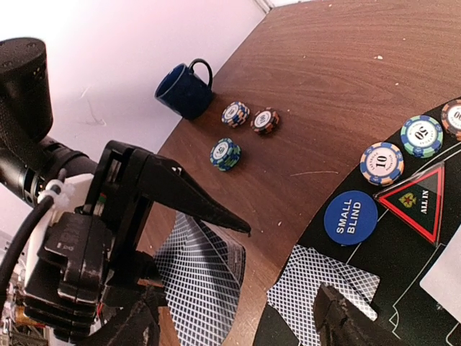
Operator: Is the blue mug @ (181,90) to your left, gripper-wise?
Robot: Yes.
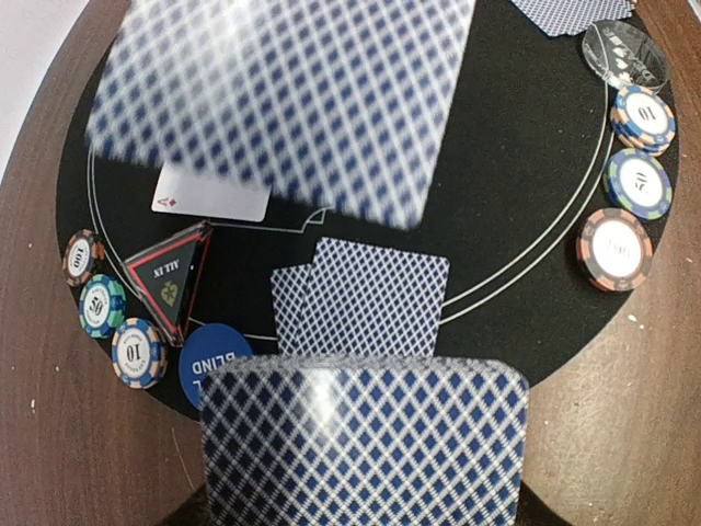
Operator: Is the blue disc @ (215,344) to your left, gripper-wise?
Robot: Yes.
